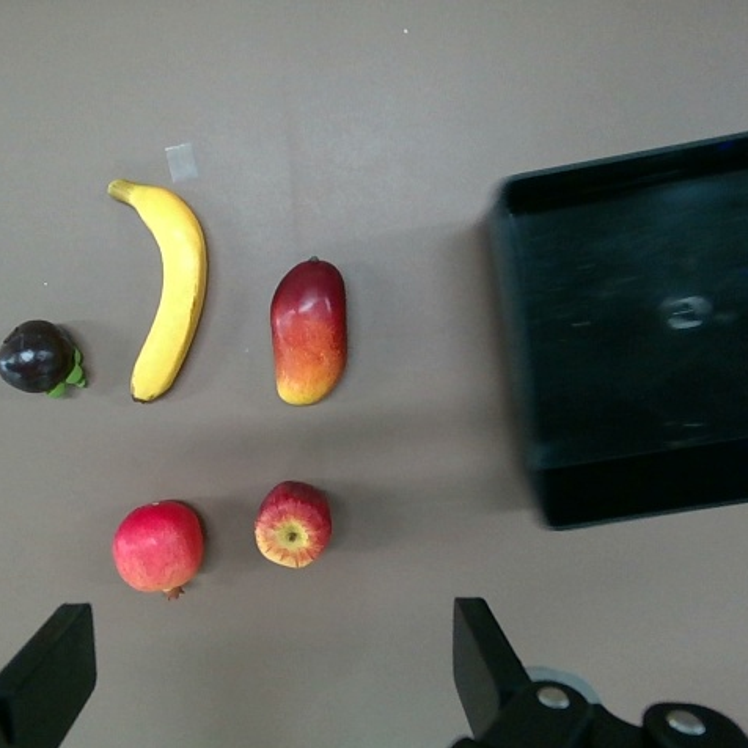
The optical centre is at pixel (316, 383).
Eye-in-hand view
Operator: State the position of the banana relative to the fingertips of the gripper as x, y, z values in meters, with the camera axes being x right, y down, z forward.
Robot: (-0.117, -0.205, 0.339)
Operator: Express the apple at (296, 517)'s location in a fingertip-centered frame whose axes match the camera (x right, y down, z forward). Units: meters.
Robot: (-0.006, 0.050, 0.347)
